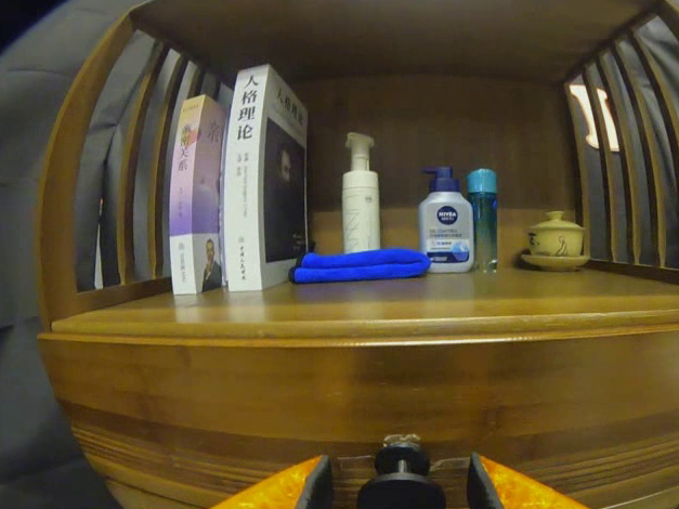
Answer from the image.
Prompt: Who's closer to the camera, the wooden cabinet located at [401, 394] or the folded blue cloth located at [361, 265]?
1) the folded blue cloth
2) the wooden cabinet
Response: 2) the wooden cabinet

Prompt: What distance is the round black knob located at [401, 490] from the camera at?
1) 5.4 inches
2) 3.7 inches
Response: 2) 3.7 inches

Prompt: Which one is deeper in the image, the point at [429, 501] or the small lidded cup located at [556, 238]?
1) the point at [429, 501]
2) the small lidded cup located at [556, 238]
Response: 2) the small lidded cup located at [556, 238]

Prompt: The point at [363, 98] closer than 40 inches to the lens?
1) Yes
2) No
Response: 1) Yes

Prompt: the camera and the point at [201, 362] more than 15 inches apart?
1) Yes
2) No
Response: 2) No

Prompt: So how far away from us is the point at [576, 290] in this picture?
1) 14.4 inches
2) 8.0 inches
Response: 2) 8.0 inches

Prompt: Along the viewing direction, how far away is the point at [278, 369]?
1) 12.5 inches
2) 5.7 inches
3) 2.6 inches
4) 27.5 inches
Response: 2) 5.7 inches

Prompt: How far away does the point at [266, 160] sit from the point where this was shot?
1) 29.2 inches
2) 13.3 inches
3) 63.9 inches
Response: 2) 13.3 inches

